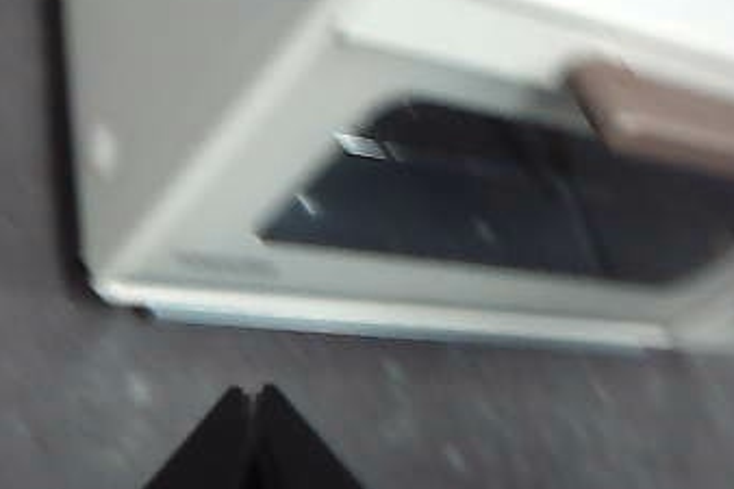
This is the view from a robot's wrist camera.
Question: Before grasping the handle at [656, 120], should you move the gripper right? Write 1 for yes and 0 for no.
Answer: 1

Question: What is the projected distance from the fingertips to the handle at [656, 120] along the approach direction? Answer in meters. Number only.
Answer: 0.152

